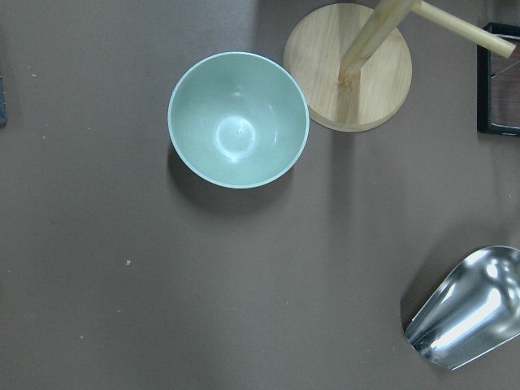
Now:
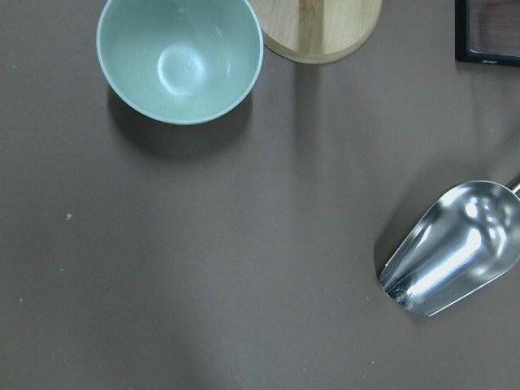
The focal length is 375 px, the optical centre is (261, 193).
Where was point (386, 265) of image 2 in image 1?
[413, 319]
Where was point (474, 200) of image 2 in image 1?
[494, 261]
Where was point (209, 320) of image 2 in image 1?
[247, 364]
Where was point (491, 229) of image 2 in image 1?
[510, 290]
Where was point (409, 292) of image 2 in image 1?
[433, 346]
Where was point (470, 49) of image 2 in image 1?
[491, 122]
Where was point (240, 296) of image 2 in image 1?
[276, 343]
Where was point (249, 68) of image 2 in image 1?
[295, 140]
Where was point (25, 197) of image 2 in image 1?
[91, 244]
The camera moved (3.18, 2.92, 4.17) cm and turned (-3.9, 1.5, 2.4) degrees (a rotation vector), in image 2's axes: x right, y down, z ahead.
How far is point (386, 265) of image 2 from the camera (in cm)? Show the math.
Match in image 1: (413, 319)
Lens distortion: small
Without the rotation = (413, 319) rotated by (3.9, -1.5, -2.4) degrees = (403, 284)
Parallax in y = 284 − 265 = 19 px
Pixels from centre = 284 − 193 = 91 px
Depth = (focal length × move down − pixels from centre × move ahead) / parallax = (375 × 2.92 − 91 × 4.17) / 19 = (1095 − 379.47) / 19 = 715.53 / 19 = 37.7 cm
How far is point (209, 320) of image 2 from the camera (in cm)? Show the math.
Match in image 1: (247, 364)
Lens distortion: small
Without the rotation = (247, 364) rotated by (3.9, -1.5, -2.4) degrees = (244, 335)
Parallax in x = 244 − 209 = 35 px
Pixels from centre = 244 − 261 = -17 px
Depth = (focal length × move right − pixels from centre × move ahead) / parallax = (375 × 3.18 − (-17) × 4.17) / 35 = (1192.5 − (-70.89)) / 35 = 1263.39 / 35 = 36.1 cm
